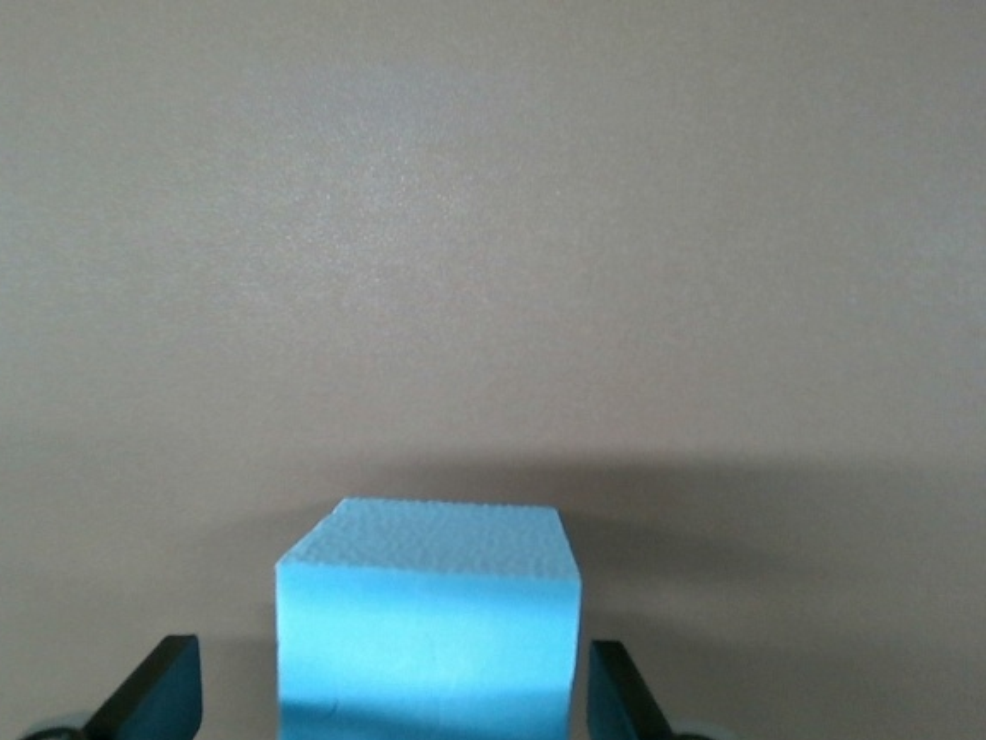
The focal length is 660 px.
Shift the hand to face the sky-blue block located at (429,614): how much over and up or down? Right: 0.3 inches, then up: 1.0 inches.
